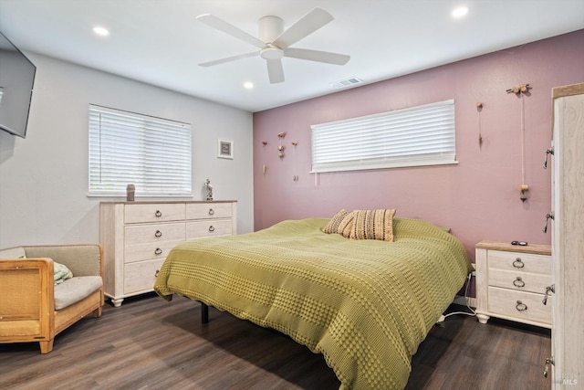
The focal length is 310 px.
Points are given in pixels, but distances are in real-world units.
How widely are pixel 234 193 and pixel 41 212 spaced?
242 centimetres

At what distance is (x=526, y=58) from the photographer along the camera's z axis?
9.22 ft

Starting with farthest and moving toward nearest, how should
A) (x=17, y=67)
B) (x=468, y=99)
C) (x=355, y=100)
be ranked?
(x=355, y=100), (x=468, y=99), (x=17, y=67)

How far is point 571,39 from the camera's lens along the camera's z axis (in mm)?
2611

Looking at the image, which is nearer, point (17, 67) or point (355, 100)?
point (17, 67)

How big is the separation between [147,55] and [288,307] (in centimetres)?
278

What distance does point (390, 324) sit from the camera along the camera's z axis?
1446 millimetres

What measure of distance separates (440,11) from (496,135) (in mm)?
1351

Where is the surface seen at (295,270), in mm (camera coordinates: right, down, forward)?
(19, 440, 1775)

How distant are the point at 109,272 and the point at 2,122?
1.63 m

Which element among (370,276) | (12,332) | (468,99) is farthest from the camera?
(468,99)

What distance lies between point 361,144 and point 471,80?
133 centimetres

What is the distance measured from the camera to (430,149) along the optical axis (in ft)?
11.1

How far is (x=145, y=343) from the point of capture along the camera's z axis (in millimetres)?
2287

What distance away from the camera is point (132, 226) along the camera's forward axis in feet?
10.5

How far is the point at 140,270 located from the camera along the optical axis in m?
3.26

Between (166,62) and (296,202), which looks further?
(296,202)

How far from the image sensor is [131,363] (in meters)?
2.02

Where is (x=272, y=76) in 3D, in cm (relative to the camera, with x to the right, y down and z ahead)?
(-18, -109, 279)

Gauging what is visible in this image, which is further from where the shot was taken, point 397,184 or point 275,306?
point 397,184

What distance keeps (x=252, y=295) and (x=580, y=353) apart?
1499 mm

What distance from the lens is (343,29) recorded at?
2.57m

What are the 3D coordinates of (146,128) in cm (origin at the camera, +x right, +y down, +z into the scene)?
(-182, -84, 383)
